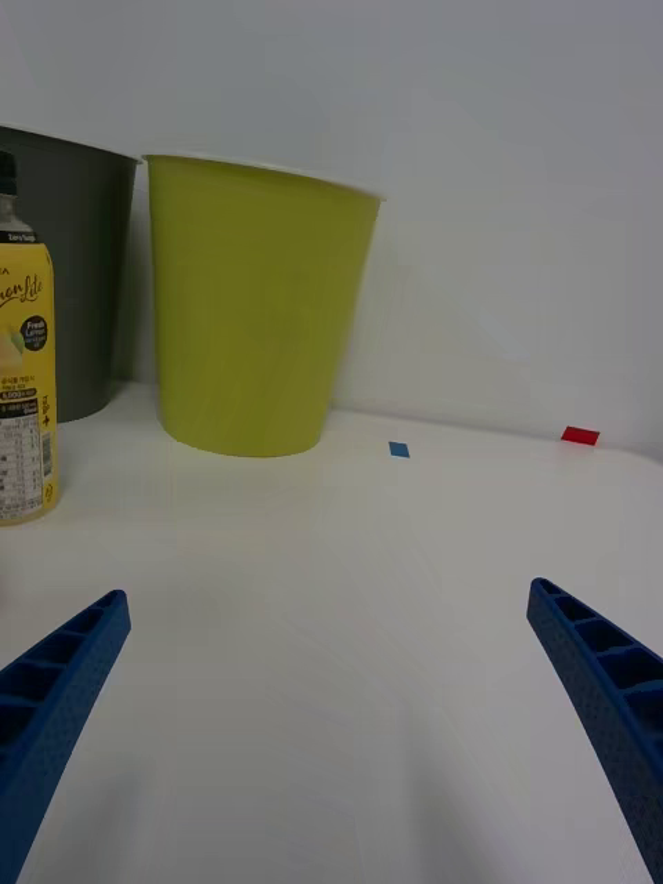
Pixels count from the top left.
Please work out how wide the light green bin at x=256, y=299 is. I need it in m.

0.168 m

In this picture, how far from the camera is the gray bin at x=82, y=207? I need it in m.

0.410 m

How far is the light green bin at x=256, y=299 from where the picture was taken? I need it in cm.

41.6 cm

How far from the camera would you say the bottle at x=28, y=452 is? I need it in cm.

31.3 cm

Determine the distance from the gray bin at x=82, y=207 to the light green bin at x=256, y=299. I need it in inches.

5.9 in

